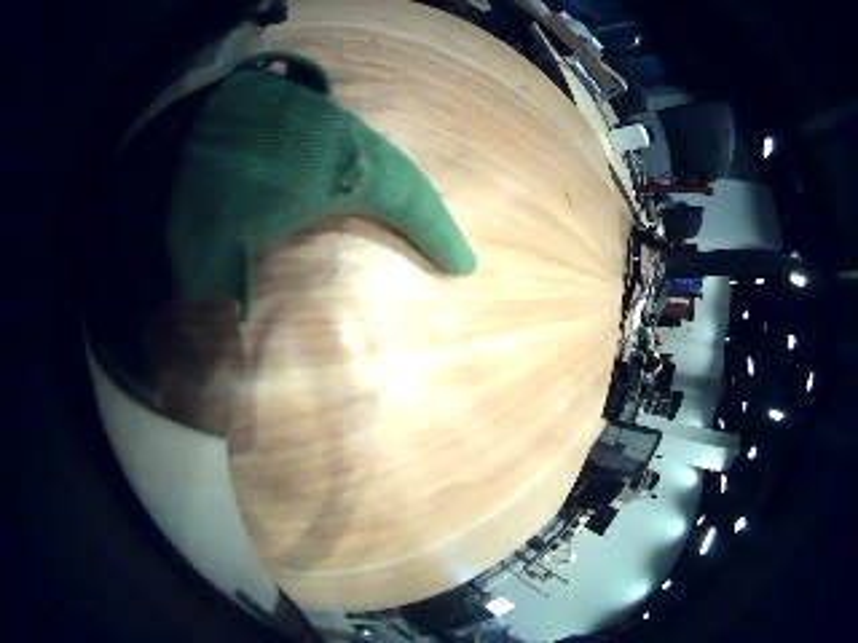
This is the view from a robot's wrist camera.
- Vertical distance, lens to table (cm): 6.5
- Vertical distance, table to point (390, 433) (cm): 0.0
